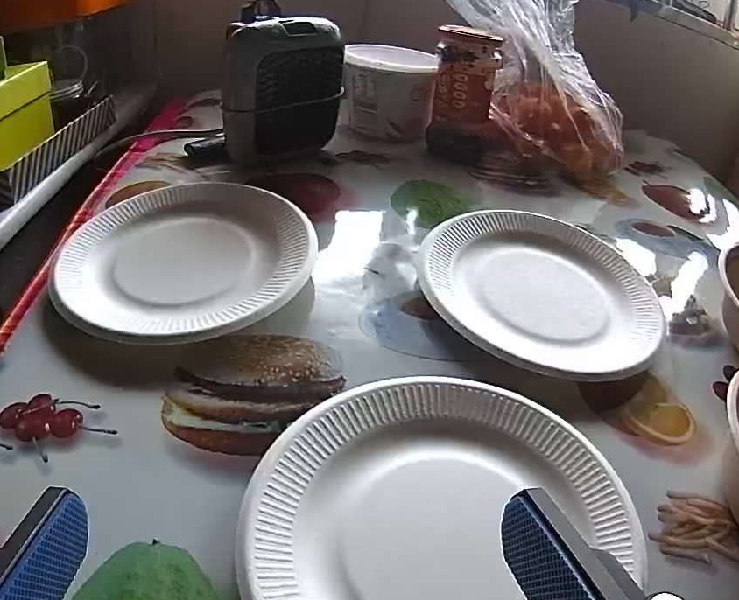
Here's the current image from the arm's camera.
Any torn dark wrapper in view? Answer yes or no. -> No.
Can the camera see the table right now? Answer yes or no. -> Yes.
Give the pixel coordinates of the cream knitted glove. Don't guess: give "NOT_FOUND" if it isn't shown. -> NOT_FOUND
